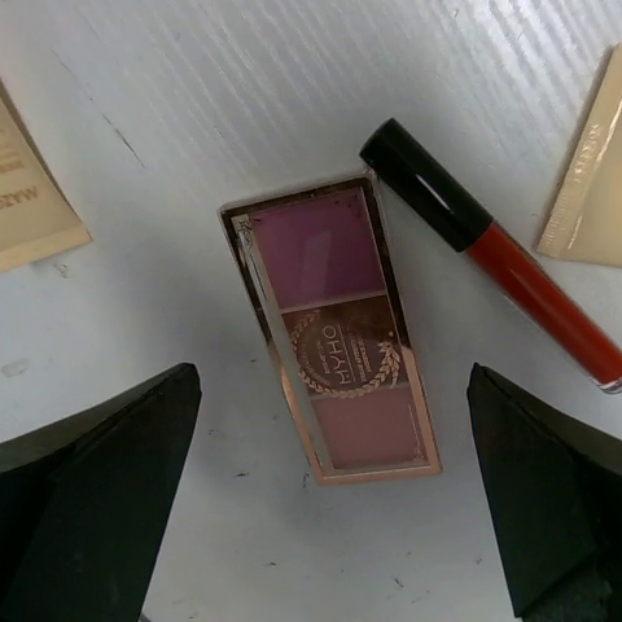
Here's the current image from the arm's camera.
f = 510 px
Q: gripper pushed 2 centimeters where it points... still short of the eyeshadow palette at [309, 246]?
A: yes
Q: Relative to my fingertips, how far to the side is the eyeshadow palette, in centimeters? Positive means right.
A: -0.8
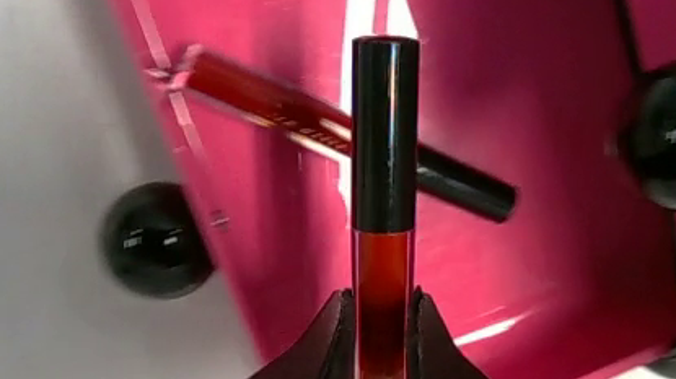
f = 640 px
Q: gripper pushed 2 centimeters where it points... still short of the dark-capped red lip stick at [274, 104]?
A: yes
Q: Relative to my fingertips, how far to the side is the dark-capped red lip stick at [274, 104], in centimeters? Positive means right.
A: -3.1
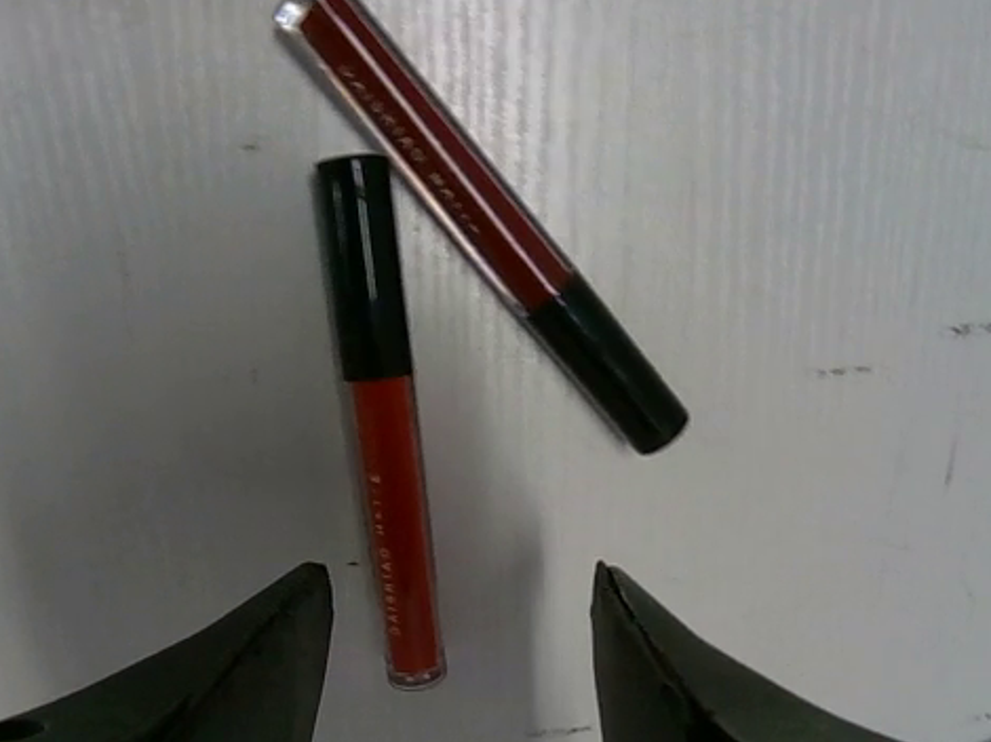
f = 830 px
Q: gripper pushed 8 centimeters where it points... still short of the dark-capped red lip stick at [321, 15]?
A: no
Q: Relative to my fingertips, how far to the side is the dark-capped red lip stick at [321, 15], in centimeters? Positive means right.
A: -2.2
